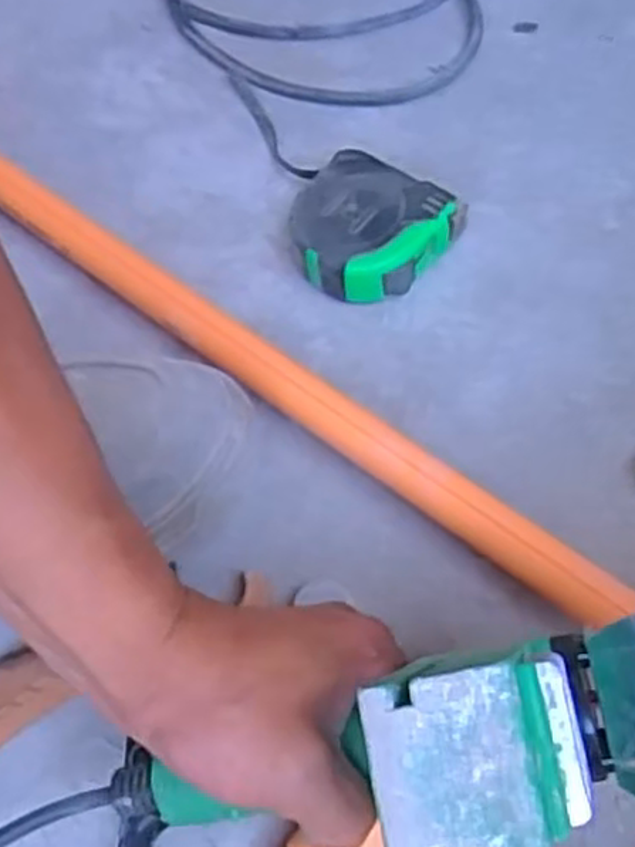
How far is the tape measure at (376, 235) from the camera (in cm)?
54.3
